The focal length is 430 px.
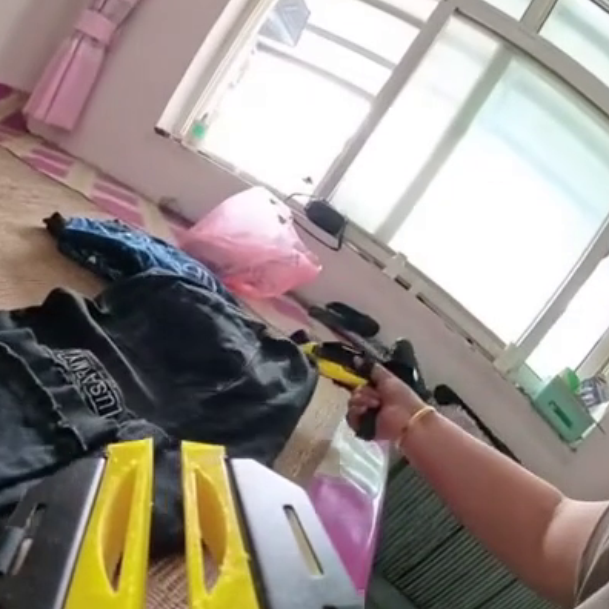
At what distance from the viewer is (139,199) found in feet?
5.510

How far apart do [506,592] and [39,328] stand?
6.867 ft

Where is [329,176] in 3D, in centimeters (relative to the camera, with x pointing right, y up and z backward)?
(12.3, 54.4, -188.7)

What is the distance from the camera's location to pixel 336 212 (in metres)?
1.772

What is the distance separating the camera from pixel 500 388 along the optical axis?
1.694m

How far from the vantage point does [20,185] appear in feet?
3.076

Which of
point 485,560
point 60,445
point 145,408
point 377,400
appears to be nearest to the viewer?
point 60,445

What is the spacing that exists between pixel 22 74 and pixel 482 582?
3.213m

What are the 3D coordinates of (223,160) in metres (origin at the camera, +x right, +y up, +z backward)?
(-0.319, 0.639, -1.895)

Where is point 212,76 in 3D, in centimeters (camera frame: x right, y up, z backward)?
(-33.8, 105.2, -187.5)

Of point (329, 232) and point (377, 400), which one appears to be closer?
point (377, 400)

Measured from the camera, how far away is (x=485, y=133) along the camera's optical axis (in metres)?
1.823

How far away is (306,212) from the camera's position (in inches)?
69.66

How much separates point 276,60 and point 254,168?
0.527 metres

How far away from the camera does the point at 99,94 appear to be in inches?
73.85

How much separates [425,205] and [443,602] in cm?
169.1

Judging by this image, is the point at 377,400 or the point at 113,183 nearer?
the point at 377,400

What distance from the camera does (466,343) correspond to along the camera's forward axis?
173.1 centimetres

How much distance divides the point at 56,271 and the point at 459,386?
1.550m

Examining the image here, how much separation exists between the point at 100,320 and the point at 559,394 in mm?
1635

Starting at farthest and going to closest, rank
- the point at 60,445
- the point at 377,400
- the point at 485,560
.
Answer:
1. the point at 485,560
2. the point at 377,400
3. the point at 60,445

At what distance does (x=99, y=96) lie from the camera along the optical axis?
6.152ft

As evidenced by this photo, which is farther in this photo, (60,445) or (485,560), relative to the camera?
(485,560)
